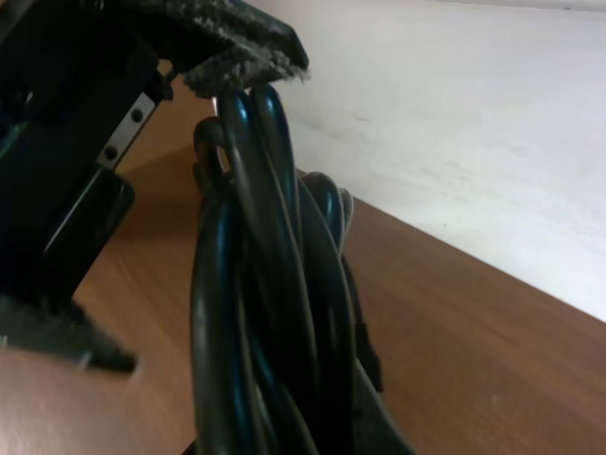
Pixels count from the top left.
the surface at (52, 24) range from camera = 14.0 centimetres
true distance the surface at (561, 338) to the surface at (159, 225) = 70.0 centimetres
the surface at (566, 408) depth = 44.6 centimetres
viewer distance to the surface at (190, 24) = 14.2 centimetres
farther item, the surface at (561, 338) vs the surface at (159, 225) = the surface at (159, 225)
